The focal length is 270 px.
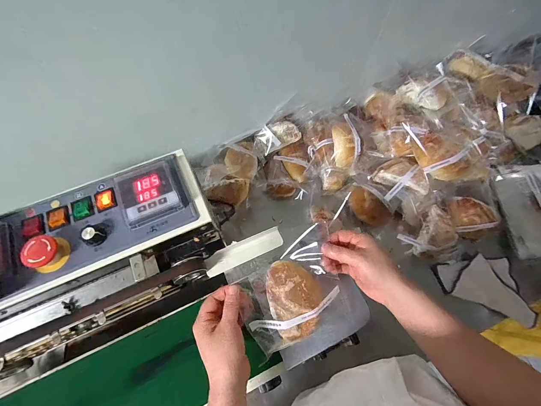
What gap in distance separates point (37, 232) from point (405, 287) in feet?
1.578

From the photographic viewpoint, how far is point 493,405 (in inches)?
11.45

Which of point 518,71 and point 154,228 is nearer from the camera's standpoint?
point 154,228

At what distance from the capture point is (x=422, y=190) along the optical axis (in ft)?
1.820

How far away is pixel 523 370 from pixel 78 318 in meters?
0.537

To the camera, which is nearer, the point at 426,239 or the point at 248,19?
the point at 426,239

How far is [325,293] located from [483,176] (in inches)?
19.72

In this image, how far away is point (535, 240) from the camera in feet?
1.913

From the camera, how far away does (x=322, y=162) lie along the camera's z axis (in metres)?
0.651

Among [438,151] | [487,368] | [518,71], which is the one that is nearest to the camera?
[487,368]

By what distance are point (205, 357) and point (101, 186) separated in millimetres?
272

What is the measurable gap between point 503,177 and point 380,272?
538 millimetres

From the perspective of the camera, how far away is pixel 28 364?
0.401m

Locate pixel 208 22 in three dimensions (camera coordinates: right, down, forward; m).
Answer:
(-0.166, -0.484, 0.716)

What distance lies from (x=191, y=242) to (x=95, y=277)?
0.434ft

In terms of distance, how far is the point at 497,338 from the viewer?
901mm

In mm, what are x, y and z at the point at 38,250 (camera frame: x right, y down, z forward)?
(-281, 57, 323)

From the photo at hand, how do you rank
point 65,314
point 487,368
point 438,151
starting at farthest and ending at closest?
point 438,151, point 65,314, point 487,368

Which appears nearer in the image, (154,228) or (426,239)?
(154,228)

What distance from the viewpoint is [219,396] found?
0.297 metres

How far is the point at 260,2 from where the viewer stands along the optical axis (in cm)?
70.1

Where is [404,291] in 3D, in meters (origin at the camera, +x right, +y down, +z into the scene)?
(0.169, 0.111, 0.338)

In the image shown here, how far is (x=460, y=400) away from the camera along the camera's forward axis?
30.8cm
